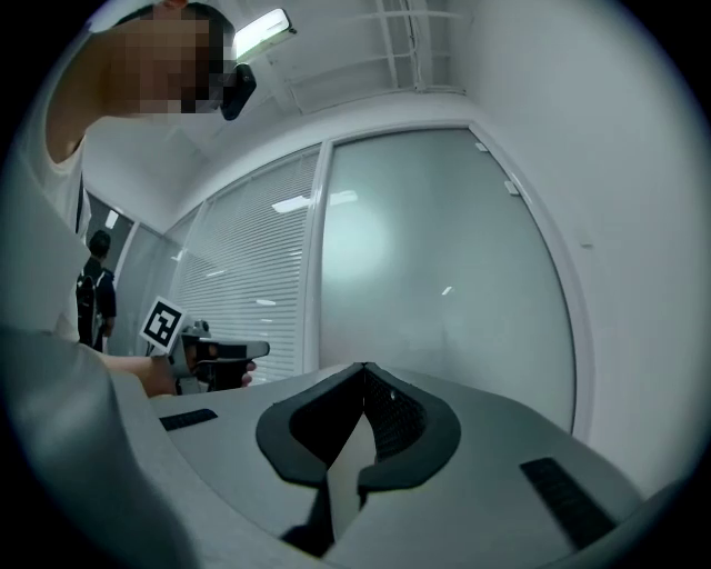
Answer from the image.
Quick one: depth of point (x=226, y=185) (m)?
1.011

Estimate the distance from the camera to the spot seen at (x=434, y=267). [m]
0.500

Length of the straight line joining the spot seen at (x=434, y=267) and point (x=408, y=217) (m)?
0.215

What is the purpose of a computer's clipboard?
A clipboard temporarily stores copied or cut data so that it can be pasted elsewhere.

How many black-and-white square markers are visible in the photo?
One marker

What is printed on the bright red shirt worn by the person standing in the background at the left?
The person standing in the background at the left is wearing dark clothing, not a bright red shirt.

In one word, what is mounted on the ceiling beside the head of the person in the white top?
Light

